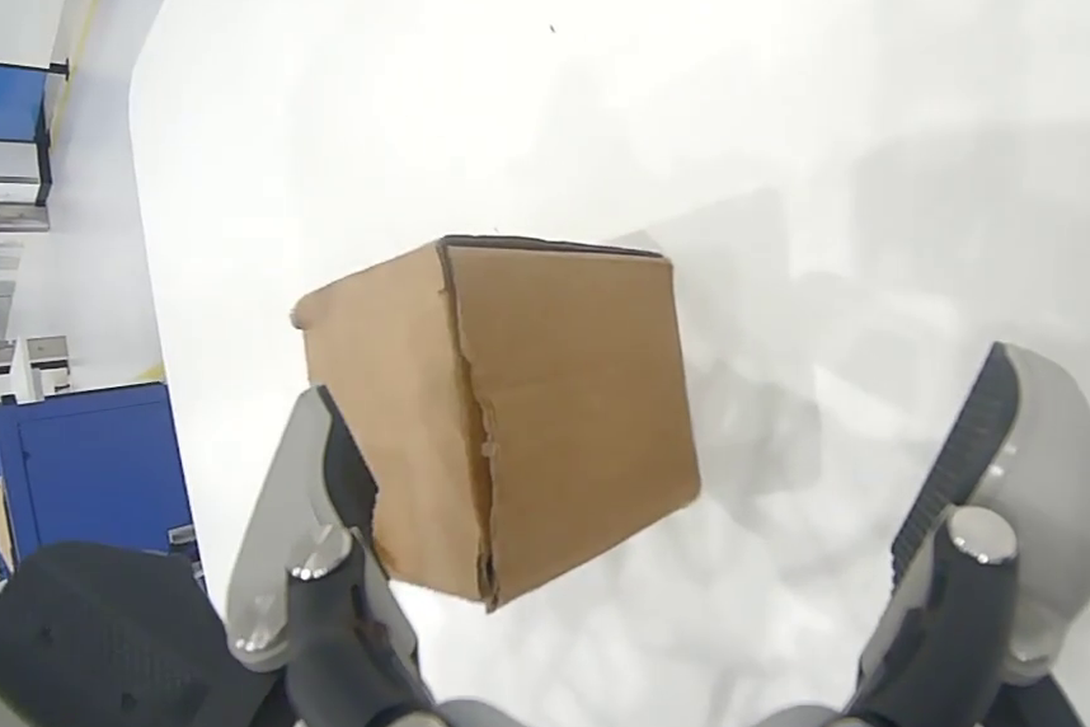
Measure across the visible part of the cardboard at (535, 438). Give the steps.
Actual span ≈ 8.4 cm
Edge pixels: (457, 236), (584, 562)
Span in the image = √((584 - 457)² + (562 - 236)²) = 350 px
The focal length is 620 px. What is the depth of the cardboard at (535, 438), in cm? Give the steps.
Distance = focal length · actual span / span in the image = 620 · 8.4 / 350 = 14.9 cm
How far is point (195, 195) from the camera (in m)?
0.486
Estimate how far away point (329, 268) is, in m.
0.341
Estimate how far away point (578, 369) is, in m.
0.157
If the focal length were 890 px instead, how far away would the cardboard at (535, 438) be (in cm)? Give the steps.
Distance = focal length · actual span / span in the image = 890 · 8.4 / 350 = 21.4 cm
